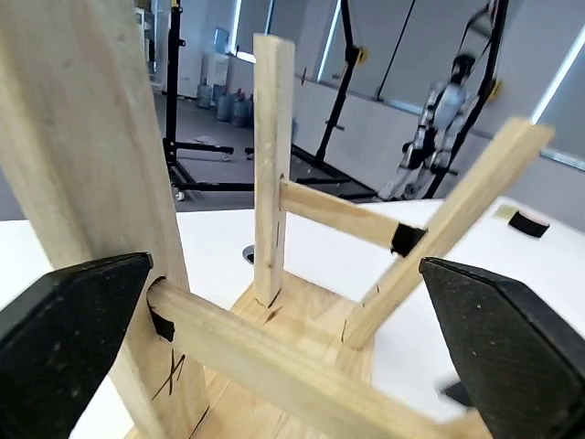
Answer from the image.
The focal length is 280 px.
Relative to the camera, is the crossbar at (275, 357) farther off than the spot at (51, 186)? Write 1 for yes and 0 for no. 1
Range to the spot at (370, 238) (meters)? 0.224
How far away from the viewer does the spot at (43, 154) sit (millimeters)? 66
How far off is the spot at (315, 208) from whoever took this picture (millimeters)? 223
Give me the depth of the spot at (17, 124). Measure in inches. 2.5
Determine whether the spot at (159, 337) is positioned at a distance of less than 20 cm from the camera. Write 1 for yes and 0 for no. 1
